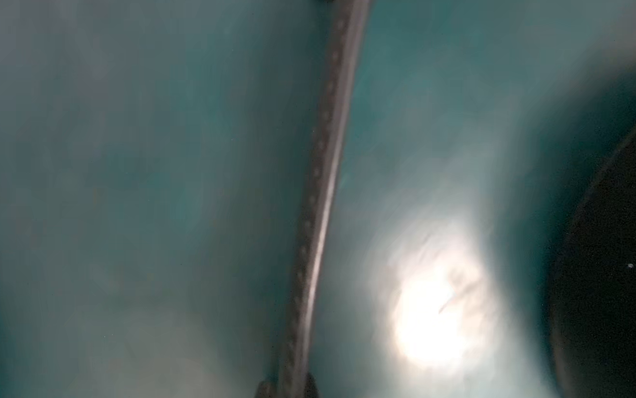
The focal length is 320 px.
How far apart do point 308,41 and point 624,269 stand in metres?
0.090

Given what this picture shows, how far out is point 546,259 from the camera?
0.092m

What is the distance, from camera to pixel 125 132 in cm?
8.5

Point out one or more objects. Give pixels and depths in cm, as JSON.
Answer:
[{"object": "dark green counter", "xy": [65, 191], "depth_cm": 8.6}]

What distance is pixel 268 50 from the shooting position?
0.277ft

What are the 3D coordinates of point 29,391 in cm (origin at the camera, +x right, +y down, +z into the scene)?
(-9.6, 6.0, 9.2)

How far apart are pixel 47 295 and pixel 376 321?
0.331 feet

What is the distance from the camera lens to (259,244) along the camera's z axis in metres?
0.089

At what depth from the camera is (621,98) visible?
0.088 m

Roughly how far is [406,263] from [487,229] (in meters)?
0.022

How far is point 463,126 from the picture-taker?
0.088 metres

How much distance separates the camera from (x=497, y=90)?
0.087 metres

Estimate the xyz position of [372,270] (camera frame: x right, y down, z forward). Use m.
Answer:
(0.014, 0.019, 0.091)

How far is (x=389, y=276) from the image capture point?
9.1cm

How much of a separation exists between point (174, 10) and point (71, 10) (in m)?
0.029
